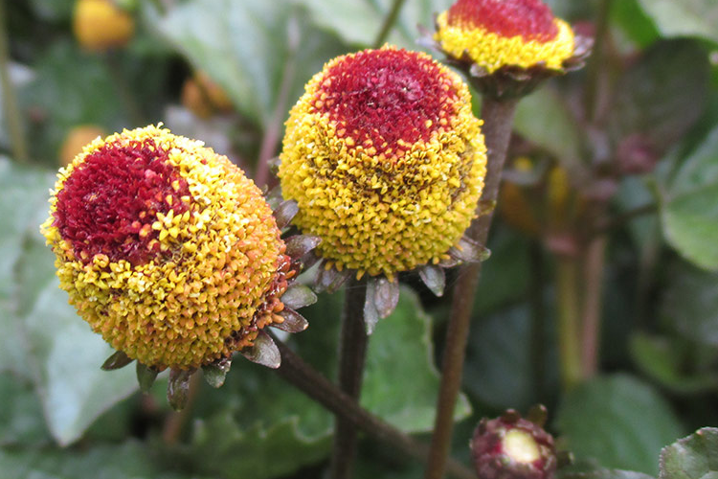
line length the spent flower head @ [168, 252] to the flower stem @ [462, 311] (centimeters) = 3
